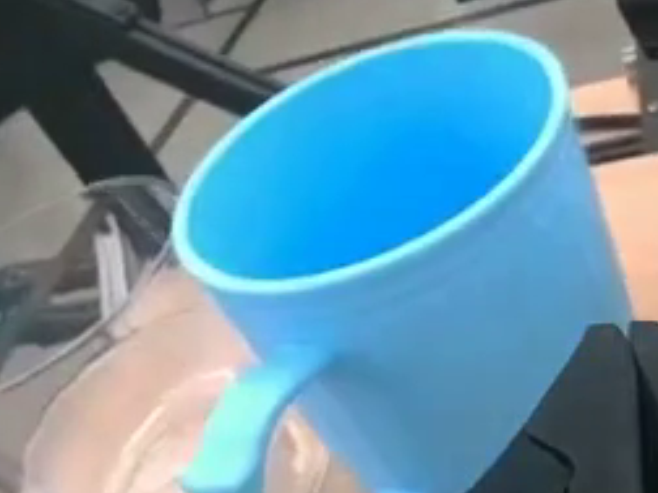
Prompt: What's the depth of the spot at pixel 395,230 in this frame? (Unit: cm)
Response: Roughly 22.0 cm from the viewpoint.

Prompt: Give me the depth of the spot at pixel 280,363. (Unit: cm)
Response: 15.4 cm or so.

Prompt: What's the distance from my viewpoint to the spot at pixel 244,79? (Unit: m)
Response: Roughly 0.477 m.

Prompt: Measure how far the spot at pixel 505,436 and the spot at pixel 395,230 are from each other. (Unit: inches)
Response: Roughly 2.6 in in a straight line.

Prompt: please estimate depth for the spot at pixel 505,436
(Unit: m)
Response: Estimated at 0.172 m.

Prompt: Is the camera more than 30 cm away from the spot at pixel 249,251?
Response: no

